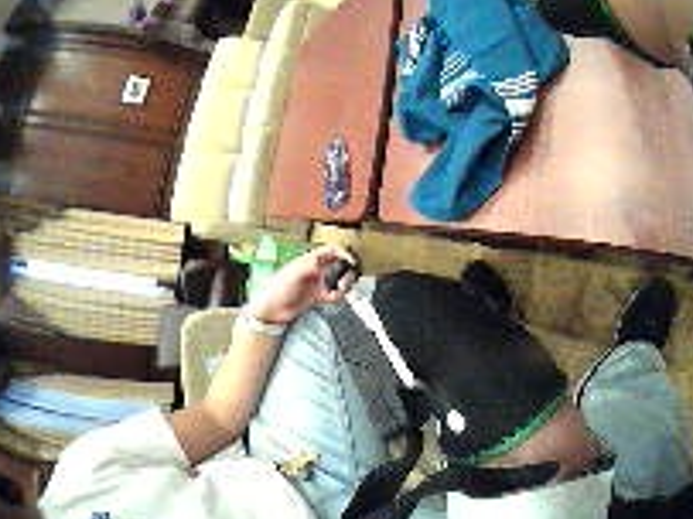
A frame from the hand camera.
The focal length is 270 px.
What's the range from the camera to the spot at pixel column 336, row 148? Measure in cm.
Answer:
In camera coordinates, the spot at pixel column 336, row 148 has a depth of 54.3 centimeters.
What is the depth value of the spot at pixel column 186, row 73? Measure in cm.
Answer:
From the viewpoint of this photo, the spot at pixel column 186, row 73 is 233.3 centimeters away.
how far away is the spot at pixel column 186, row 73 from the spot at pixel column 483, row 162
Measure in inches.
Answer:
A string stretched from the spot at pixel column 483, row 162 to the spot at pixel column 186, row 73 would measure 140.9 inches.
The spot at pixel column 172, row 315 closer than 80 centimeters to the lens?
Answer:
no
